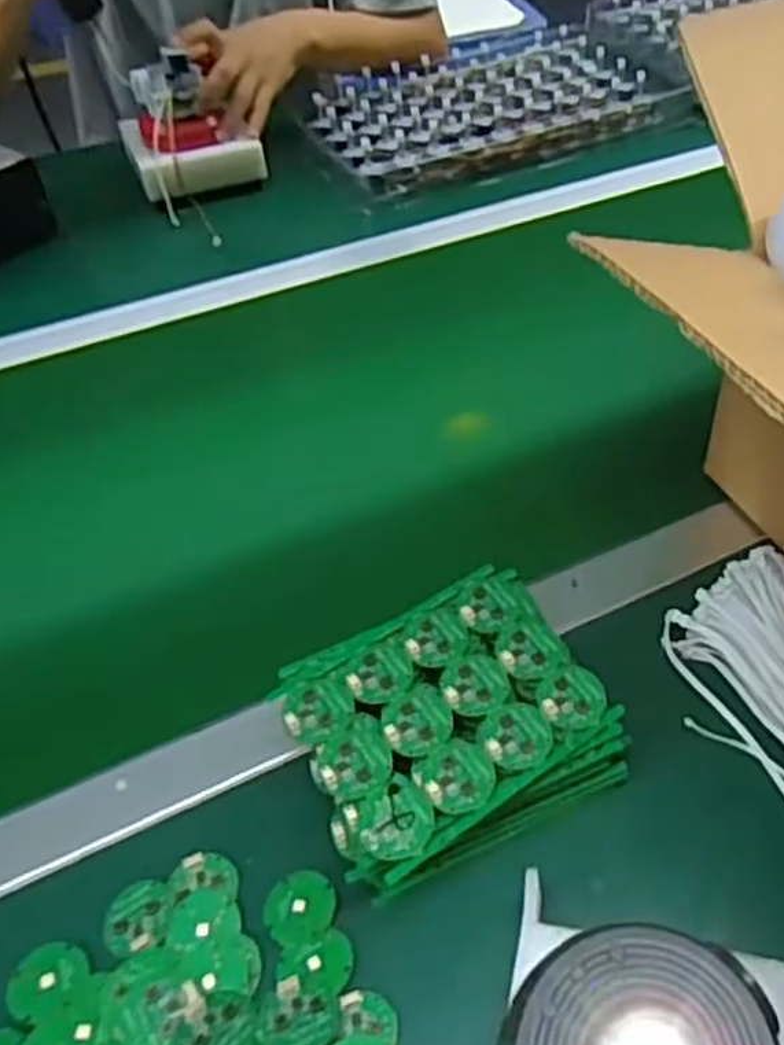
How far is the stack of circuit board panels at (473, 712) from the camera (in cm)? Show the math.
Endpoints: (334, 848), (617, 704)
Real size ≈ 16.9 cm
Apparent size = √((617 − 334)² + (848 − 704)²) = 318 px
Focal length ≈ 930 px
Depth = focal length × real size ÷ apparent size = 930 × 16.9 ÷ 318 = 49.4 cm
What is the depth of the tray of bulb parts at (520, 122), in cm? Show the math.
Endpoints: (338, 167), (685, 87)
Real size ≈ 40.6 cm
Apparent size = √((685 − 338)² + (167 − 87)²) = 356 px
Depth = focal length × real size ÷ apparent size = 930 × 40.6 ÷ 356 = 106.1 cm
